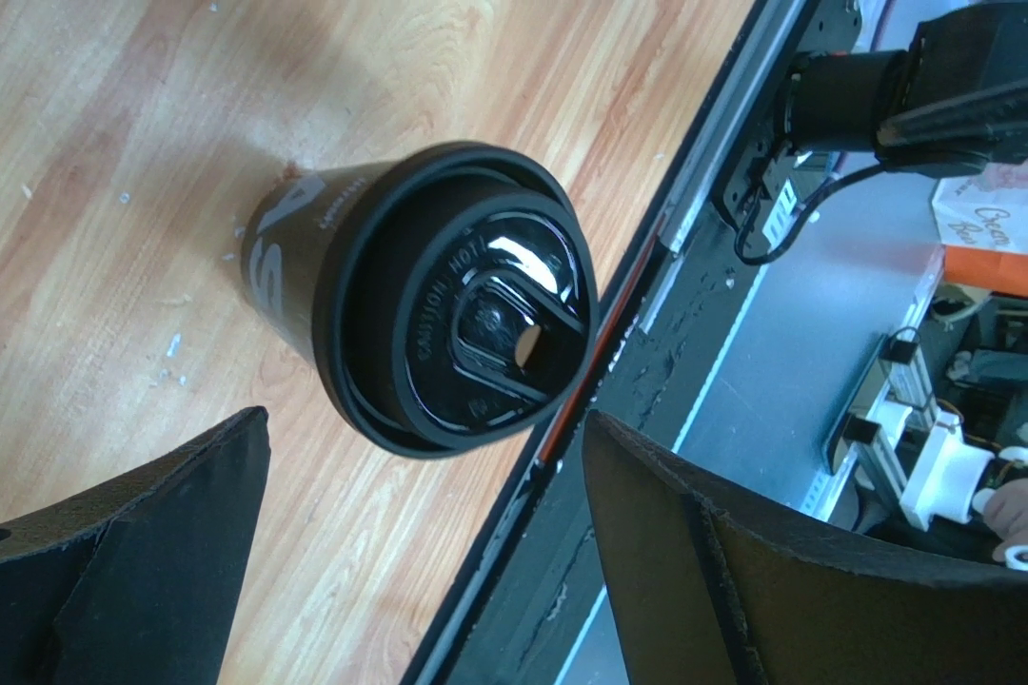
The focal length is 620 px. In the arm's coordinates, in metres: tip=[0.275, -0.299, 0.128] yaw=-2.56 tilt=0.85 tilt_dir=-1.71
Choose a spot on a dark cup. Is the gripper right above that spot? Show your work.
Dark cup: pixel (416, 264)
Spot straight below the gripper: (404, 416)
Error right in the image ≈ 0.001 m
Error up in the image ≈ 0.039 m
Image right, in the arm's axes = (cos(yaw), sin(yaw)) = (cos(-2.56), sin(-2.56)) = (-0.836, -0.549)
Image up, in the arm's axes = (-sin(yaw), cos(yaw)) = (0.549, -0.836)
Move = error right * image right + error up * image up = 0.001 * (-0.836, -0.549) + 0.039 * (0.549, -0.836) = (0.021, -0.033) m
New position = tip + move = (0.275, -0.299) + (0.021, -0.033) = (0.296, -0.332) m
Distance to move = sqrt(0.021^2 + (-0.033)^2) = 0.039 m
Lined up (within 0.02 m)? 0.039 >= 0.02, so no
